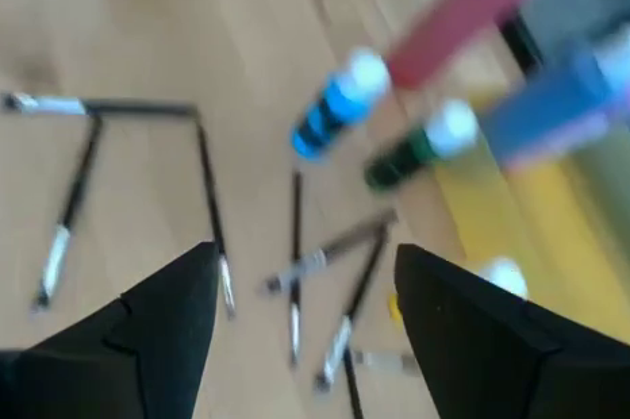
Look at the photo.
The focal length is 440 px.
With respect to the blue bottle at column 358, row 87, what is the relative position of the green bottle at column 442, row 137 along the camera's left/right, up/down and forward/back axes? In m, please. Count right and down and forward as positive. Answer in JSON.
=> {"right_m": 0.059, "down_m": 0.030, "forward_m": 0.014}
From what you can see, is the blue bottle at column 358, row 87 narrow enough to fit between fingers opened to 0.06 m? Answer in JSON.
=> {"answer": true}
